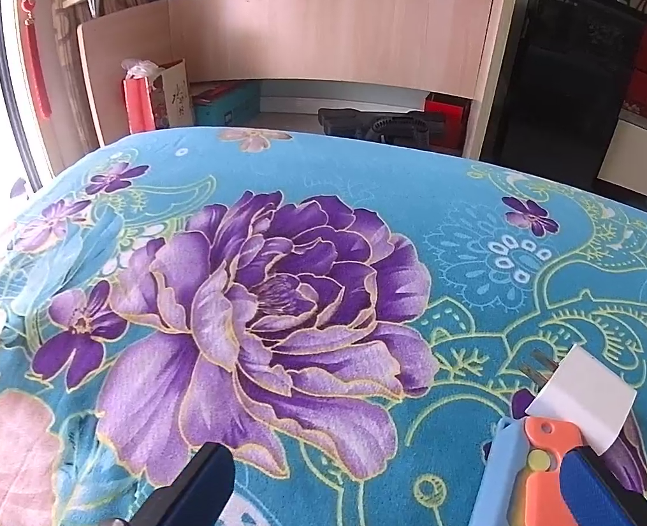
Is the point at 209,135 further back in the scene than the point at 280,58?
Nope.

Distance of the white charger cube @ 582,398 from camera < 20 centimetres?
Yep.

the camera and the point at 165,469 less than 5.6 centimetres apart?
Nope.

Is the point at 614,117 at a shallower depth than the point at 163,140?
Nope.

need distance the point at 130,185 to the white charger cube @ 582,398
36.8 centimetres.

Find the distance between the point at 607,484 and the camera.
6.4 centimetres.

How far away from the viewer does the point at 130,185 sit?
32.3 centimetres.

